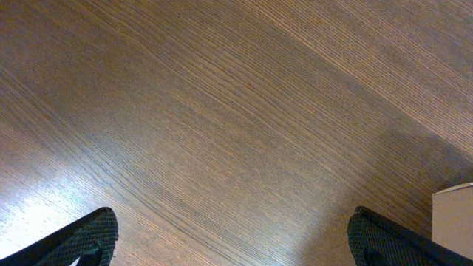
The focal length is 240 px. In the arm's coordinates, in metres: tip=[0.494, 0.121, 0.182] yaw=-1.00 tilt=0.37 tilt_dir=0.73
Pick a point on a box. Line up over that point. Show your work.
Box: at (452, 200)
Where the gripper would land: (246, 146)
Offset right in the image ≈ 0.210 m
Offset up in the image ≈ -0.045 m
Image right, in the arm's axes = (cos(yaw), sin(yaw)) = (cos(-1.00), sin(-1.00)) = (0.540, -0.841)
Image up, in the arm's axes = (-sin(yaw), cos(yaw)) = (0.841, 0.540)
Move = offset right × image right + offset up × image up = 0.210 × (0.540, -0.841) + (-0.045) × (0.841, 0.540) = (0.076, -0.201) m
Target = tip + move = (0.494, 0.121) + (0.076, -0.201) = (0.570, -0.080) m
Distance to move = √(0.076² + (-0.201)²) = 0.215 m
Lined up to begin with (within 0.02 m)? 0.215 ≥ 0.02, so no
